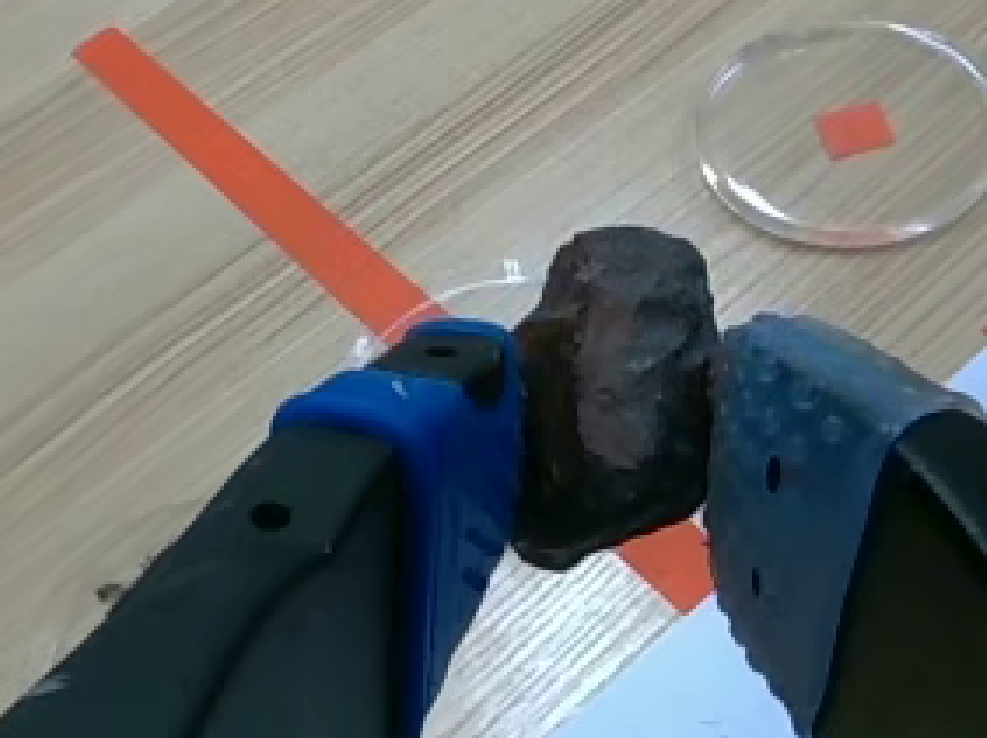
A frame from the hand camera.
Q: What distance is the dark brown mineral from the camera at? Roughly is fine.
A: The estimated depth of the dark brown mineral from the camera is 13 cm.
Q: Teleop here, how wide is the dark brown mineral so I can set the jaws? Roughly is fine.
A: Width-wise, the dark brown mineral comes in at 2 cm.
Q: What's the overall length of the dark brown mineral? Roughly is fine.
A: The maximum extent of the dark brown mineral is roughly 3 cm.
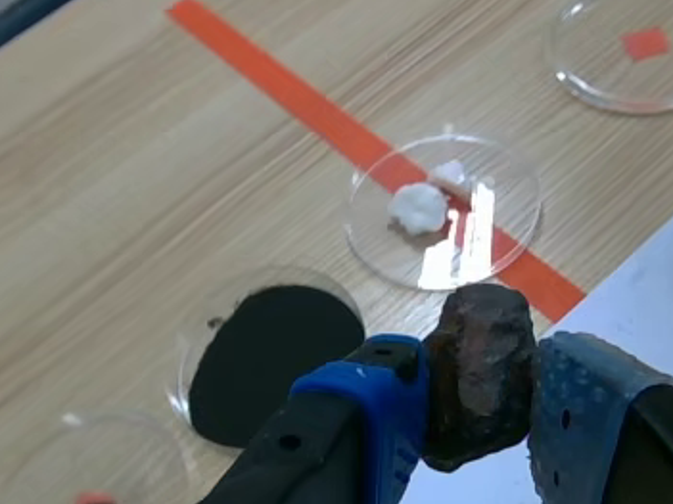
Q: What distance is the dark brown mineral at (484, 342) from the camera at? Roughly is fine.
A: The estimated depth of the dark brown mineral at (484, 342) from the camera is 13 cm.
